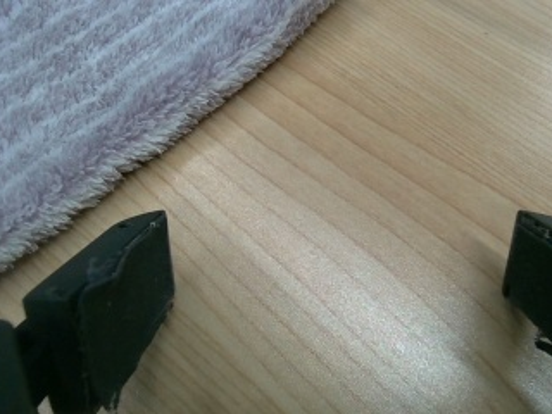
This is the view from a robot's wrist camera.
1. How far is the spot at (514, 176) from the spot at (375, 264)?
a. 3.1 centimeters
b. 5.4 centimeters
b
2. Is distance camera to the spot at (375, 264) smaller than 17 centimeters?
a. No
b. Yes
b
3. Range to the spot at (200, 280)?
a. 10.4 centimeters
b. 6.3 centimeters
a
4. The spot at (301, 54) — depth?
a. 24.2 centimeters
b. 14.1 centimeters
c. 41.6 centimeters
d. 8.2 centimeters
b
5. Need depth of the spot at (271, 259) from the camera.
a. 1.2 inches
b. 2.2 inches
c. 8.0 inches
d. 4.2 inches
d
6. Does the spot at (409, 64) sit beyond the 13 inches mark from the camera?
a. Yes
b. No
b
